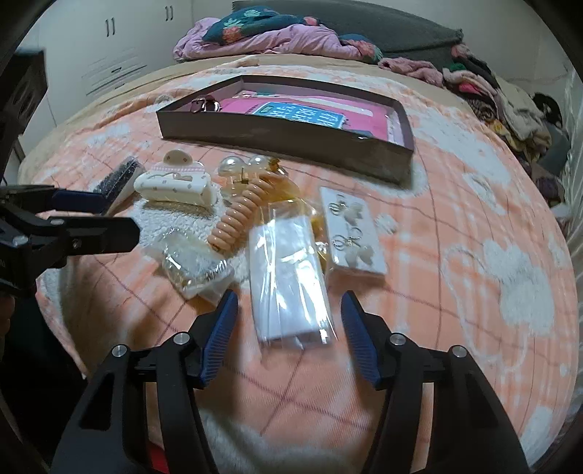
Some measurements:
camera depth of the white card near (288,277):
0.116 metres
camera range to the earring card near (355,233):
0.128 metres
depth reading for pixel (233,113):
0.193 metres
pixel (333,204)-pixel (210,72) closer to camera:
pixel (333,204)
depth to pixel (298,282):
0.113 metres
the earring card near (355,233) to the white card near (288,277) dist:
0.048 metres
